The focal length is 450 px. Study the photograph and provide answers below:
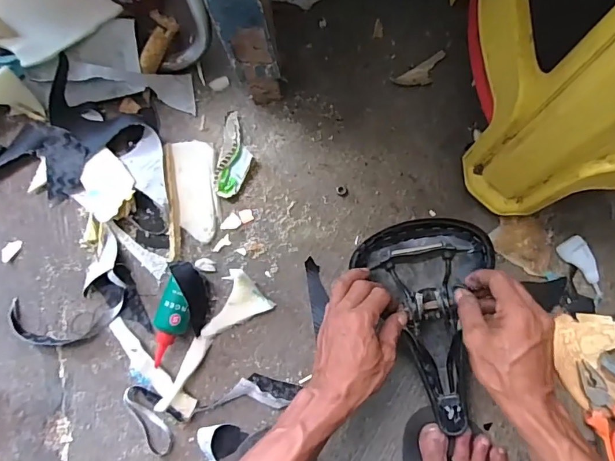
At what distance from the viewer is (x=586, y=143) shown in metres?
0.400

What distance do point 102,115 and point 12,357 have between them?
32.7 centimetres

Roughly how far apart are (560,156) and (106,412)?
0.598 metres

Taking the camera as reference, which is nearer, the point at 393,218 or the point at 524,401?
the point at 524,401

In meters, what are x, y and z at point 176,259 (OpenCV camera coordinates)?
(-0.166, 0.036, 0.583)

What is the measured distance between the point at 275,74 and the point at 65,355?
0.435 meters

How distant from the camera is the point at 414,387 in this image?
0.556m

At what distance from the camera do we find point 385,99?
606mm

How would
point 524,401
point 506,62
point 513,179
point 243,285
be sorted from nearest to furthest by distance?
1. point 524,401
2. point 506,62
3. point 513,179
4. point 243,285

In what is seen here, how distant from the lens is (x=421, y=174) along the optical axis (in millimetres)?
596

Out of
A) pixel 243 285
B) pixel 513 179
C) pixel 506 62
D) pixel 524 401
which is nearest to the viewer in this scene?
pixel 524 401

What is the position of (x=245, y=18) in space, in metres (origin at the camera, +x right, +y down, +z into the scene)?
(-0.059, -0.208, 0.443)

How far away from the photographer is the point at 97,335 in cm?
57.9

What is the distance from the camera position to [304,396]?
1.459 feet

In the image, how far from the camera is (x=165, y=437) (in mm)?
557

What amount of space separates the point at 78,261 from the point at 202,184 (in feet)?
0.606

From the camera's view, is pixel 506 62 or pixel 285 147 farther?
pixel 285 147

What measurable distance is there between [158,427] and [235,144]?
1.206 feet

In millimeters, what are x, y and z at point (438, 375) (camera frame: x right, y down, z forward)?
(160, 177, 536)

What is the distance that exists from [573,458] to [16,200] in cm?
68.9

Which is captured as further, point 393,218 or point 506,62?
point 393,218

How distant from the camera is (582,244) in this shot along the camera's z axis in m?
0.552

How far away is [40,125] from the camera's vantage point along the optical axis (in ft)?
1.984
